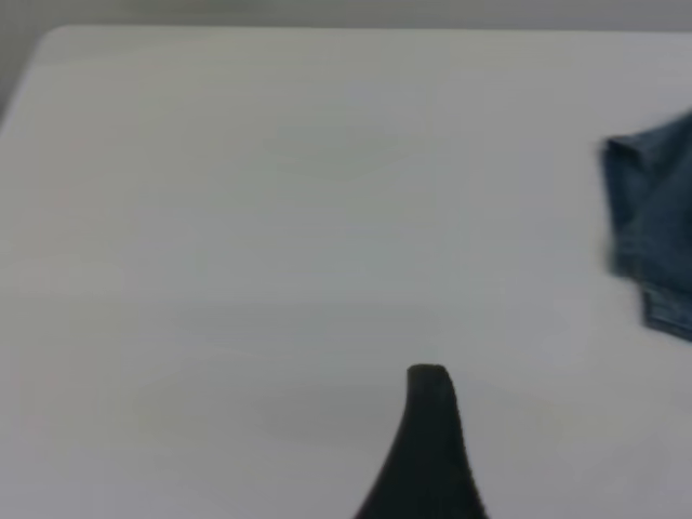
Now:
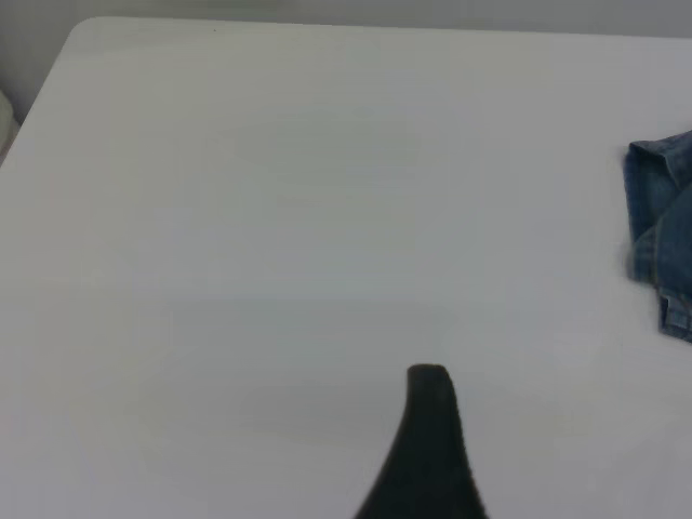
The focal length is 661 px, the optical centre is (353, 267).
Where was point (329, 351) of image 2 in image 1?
[316, 355]
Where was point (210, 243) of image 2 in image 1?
[192, 250]
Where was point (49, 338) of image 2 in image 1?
[31, 352]
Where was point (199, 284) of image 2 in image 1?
[183, 292]
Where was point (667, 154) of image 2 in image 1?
[642, 147]
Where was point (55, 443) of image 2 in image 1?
[42, 458]
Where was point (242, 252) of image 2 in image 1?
[226, 258]
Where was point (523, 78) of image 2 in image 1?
[500, 76]
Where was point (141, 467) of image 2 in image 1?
[130, 479]
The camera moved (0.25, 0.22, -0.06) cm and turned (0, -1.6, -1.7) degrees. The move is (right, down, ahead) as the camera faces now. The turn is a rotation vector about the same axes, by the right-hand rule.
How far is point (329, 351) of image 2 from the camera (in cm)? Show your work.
In image 1: (316, 355)
Lens distortion: small
With the camera's turn undone = (316, 355) rotated by (0, 1.6, 1.7) degrees = (332, 354)
Shift in x = 332 − 329 = 3 px, too small to triangulate
Estimated depth ≈ 47.1 cm
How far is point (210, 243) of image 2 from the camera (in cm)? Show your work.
In image 1: (192, 250)
Lens distortion: small
With the camera's turn undone = (192, 250) rotated by (0, 1.6, 1.7) degrees = (212, 246)
Shift in y = 246 − 243 = 3 px, too small to triangulate
Estimated depth ≈ 52.9 cm
